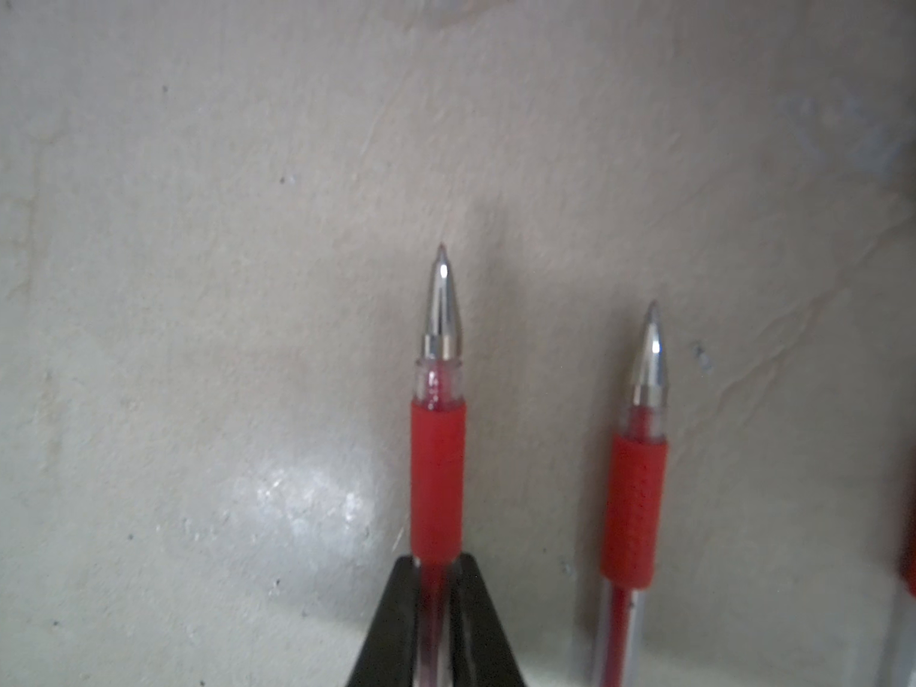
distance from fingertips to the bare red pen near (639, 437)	0.056m.
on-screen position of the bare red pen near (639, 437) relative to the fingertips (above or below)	Above.
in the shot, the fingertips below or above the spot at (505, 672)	Above.
